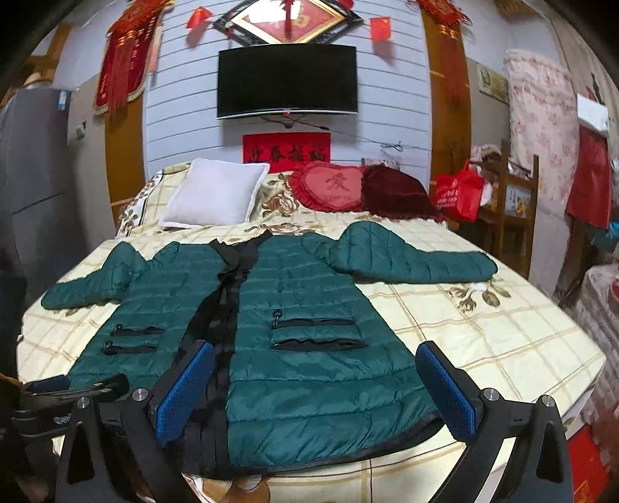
<question>Not the pixel distance, the real one: how far is the bed near (503, 341) from the surface at (177, 377)? Tell me briefly.</question>
<answer>About 42.4 cm apart.</answer>
<question>The surface at (340, 446) closer than the red heart cushion near (333, 186)? Return a boolean.</question>
<answer>true</answer>
<question>Can you tell if the surface at (373, 400) is closer to the camera than the surface at (319, 453)? Return a boolean.</question>
<answer>false</answer>
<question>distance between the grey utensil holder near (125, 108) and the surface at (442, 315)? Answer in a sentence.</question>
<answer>There isn't a grey utensil holder in this view.</answer>
<question>Find a red bag and give the pixel.</question>
<answer>(460, 190)</answer>
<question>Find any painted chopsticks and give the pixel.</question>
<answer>I can't tell, because I don't see any painted chopsticks.</answer>
